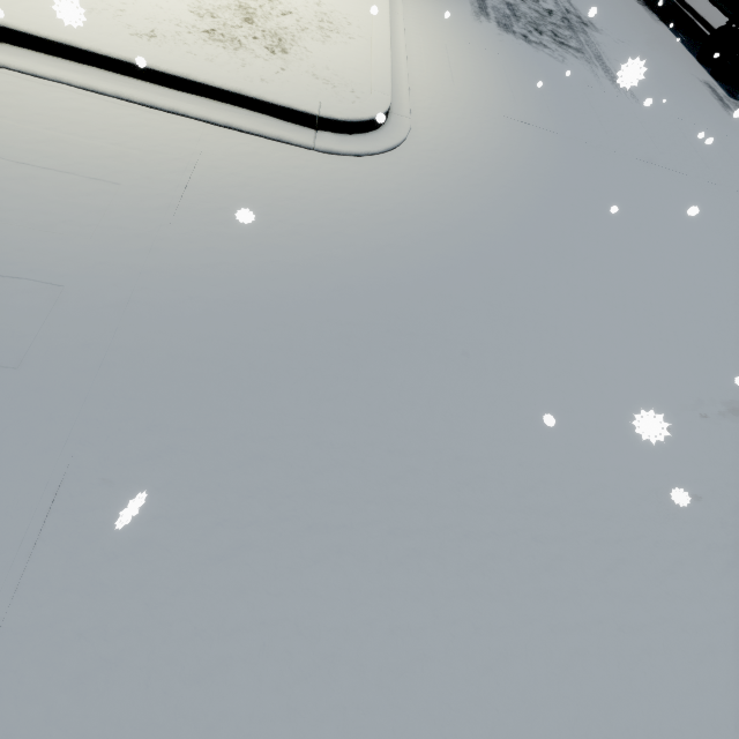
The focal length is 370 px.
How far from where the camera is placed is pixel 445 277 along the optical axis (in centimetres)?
445

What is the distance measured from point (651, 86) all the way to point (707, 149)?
3.03 metres

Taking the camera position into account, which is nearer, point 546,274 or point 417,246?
point 417,246

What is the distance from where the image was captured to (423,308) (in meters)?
4.12

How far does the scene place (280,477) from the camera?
288 centimetres

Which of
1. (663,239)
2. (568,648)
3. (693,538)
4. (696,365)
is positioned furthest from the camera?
(663,239)

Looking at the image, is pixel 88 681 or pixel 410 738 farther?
pixel 410 738

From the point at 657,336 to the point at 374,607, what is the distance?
5.02 m

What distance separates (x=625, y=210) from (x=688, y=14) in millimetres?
20992

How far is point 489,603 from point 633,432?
2568 mm

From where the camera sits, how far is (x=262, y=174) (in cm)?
452

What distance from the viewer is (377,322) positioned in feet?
12.6

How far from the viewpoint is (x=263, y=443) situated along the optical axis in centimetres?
297

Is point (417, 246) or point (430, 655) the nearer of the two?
point (430, 655)

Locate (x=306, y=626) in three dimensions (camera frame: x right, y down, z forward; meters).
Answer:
(-0.42, 1.71, 2.46)

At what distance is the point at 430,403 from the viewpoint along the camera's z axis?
355cm

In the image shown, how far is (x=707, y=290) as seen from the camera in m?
5.91

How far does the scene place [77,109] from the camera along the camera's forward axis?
4.25 meters

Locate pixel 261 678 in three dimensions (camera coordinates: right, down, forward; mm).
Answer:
(-667, 1907, 2281)

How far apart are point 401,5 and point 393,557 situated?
11172 mm

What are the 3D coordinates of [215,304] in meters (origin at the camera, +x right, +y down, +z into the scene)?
(-1.45, -0.61, 3.47)

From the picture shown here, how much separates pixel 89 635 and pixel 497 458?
320cm

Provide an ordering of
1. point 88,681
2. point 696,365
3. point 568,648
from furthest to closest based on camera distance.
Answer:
point 696,365 > point 568,648 > point 88,681
